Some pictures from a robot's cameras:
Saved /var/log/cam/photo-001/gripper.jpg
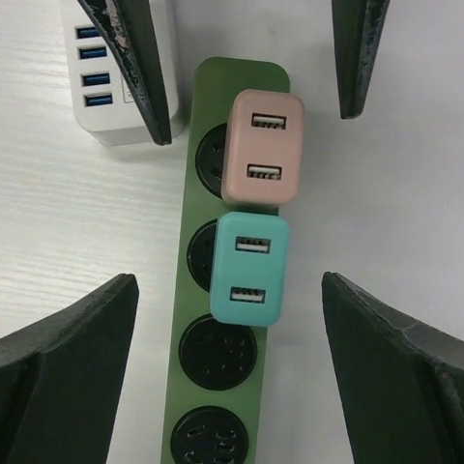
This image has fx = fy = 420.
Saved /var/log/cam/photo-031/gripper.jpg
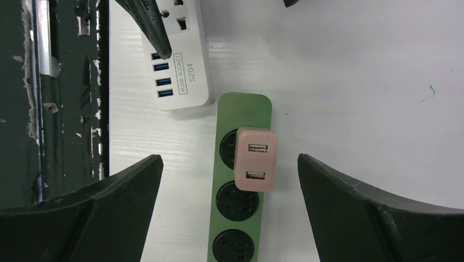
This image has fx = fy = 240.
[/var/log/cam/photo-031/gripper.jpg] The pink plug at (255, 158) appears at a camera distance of 15.2cm.
